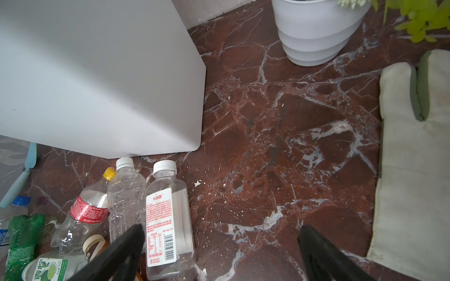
Sliding the white cap located at <166, 164> straight sideways in the image until it meets the potted plant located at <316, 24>, which direction would it travel: left or right?
Answer: right
After flipping this image so top swaps with bottom, is the potted plant on the left or right?
Answer: right
